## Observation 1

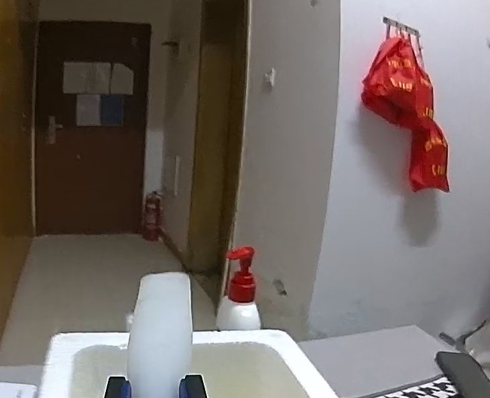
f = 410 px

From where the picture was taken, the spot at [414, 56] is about one hundred forty-five centimetres away.
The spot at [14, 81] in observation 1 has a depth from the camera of two hundred twenty-three centimetres.
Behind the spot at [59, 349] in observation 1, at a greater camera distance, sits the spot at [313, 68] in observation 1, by one hundred thirty-four centimetres.
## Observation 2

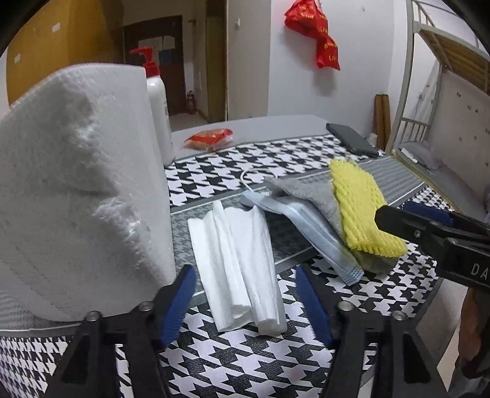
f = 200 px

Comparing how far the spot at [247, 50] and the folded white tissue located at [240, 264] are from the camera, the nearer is the folded white tissue located at [240, 264].
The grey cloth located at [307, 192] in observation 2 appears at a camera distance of fifteen centimetres.
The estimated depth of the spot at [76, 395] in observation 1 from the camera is twenty-one centimetres.
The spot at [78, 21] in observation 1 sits three hundred thirty-seven centimetres from the camera.
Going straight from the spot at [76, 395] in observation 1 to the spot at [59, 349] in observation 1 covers four centimetres.
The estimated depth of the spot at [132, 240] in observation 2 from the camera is eight centimetres.
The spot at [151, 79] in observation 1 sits three hundred seventy-two centimetres from the camera.
